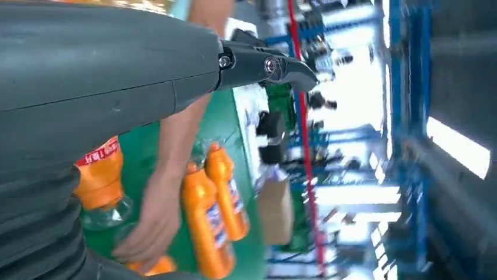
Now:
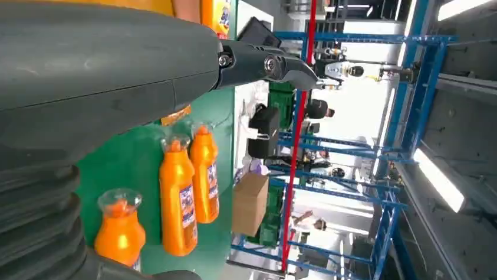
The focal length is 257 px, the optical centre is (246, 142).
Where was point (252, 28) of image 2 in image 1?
[238, 39]
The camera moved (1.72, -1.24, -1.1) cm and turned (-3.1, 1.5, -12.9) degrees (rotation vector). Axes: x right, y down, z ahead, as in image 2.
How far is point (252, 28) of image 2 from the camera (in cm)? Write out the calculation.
Same point in image 1: (238, 39)
Lens distortion: small
With the camera's turn undone = (238, 39) rotated by (3.1, -1.5, 12.9) degrees = (256, 23)
Parallax in y = 23 − 28 = -5 px, too small to triangulate
Depth by eye ≈ 85.8 cm
